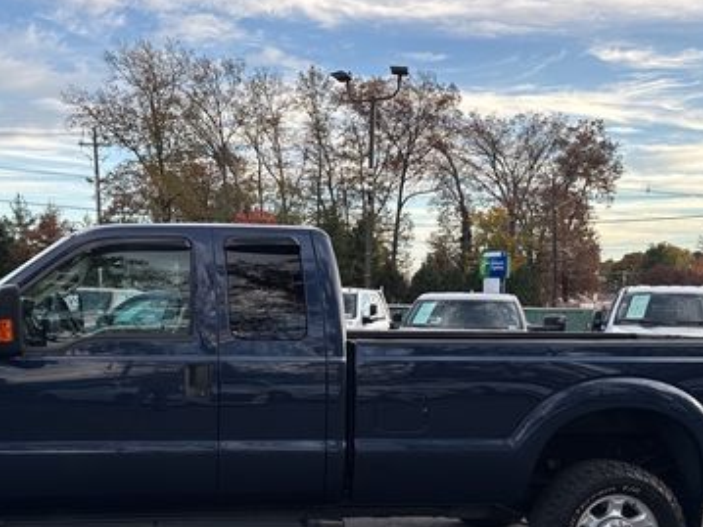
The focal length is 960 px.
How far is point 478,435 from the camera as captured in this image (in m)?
5.08

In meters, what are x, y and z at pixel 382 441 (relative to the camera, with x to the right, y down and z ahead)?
(0.16, 0.92, 4.97)

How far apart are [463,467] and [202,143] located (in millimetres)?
40179

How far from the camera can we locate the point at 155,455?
470cm

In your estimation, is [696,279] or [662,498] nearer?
[662,498]

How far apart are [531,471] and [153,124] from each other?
40192mm

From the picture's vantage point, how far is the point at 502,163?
169 feet

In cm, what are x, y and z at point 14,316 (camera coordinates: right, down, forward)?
(-163, 25, 450)

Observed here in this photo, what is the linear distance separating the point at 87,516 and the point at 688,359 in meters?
3.28

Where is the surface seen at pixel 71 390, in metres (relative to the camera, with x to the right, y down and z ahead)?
(-1.39, 0.63, 4.61)

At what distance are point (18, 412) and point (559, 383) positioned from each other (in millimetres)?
2790

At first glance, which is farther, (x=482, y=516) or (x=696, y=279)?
(x=696, y=279)

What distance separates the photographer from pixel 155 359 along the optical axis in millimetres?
4719

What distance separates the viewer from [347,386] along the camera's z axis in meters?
4.94

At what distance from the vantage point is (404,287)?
4670 cm

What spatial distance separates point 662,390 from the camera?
17.1 ft

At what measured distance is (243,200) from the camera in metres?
44.4

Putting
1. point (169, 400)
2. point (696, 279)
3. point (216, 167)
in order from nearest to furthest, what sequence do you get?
1. point (169, 400)
2. point (216, 167)
3. point (696, 279)

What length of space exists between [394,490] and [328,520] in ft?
1.26

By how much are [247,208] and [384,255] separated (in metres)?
7.35

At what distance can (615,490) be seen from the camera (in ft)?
17.1

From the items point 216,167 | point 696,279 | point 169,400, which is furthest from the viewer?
point 696,279
